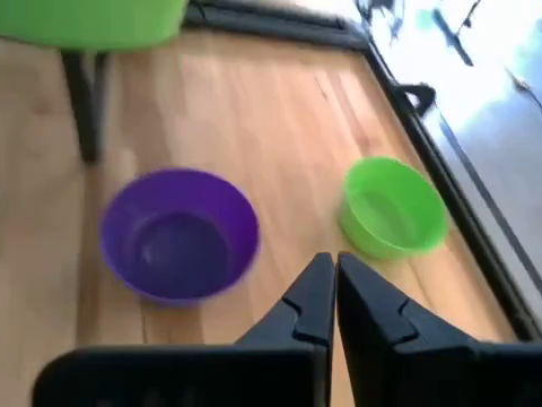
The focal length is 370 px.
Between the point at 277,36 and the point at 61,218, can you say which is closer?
the point at 61,218

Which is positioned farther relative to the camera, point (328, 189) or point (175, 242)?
point (328, 189)

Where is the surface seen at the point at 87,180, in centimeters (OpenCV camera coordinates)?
(-16.3, -2.1, 34.1)

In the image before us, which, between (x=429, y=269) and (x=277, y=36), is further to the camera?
(x=277, y=36)

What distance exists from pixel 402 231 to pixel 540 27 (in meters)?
4.841

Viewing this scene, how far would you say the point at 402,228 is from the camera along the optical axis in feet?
1.332

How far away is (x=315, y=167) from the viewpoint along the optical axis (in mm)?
427

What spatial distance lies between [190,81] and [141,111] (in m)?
0.080

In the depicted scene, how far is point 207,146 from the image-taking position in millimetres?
402

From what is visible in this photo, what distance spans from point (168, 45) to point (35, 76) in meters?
0.158

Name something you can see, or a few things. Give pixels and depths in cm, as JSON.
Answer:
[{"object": "purple bowl", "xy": [177, 236], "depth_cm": 33.1}]

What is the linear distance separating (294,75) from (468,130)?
2088 mm

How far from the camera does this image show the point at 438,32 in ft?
9.575

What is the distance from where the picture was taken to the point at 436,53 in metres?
2.679

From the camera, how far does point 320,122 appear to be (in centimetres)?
47.7

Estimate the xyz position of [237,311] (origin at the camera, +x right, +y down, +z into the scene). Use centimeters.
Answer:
(-2.7, 9.0, 30.8)

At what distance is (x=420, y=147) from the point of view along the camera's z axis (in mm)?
494

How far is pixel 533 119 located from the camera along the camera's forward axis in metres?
2.532
